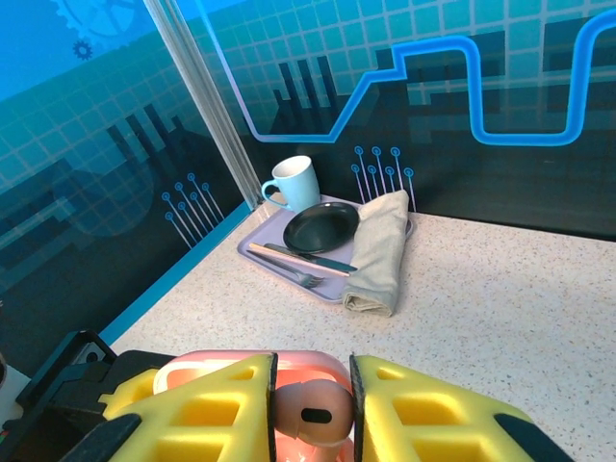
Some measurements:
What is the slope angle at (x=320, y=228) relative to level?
2°

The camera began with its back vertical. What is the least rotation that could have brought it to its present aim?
34°

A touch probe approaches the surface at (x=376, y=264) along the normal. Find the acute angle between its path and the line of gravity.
13°

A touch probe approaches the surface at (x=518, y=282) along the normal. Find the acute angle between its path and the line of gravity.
0°

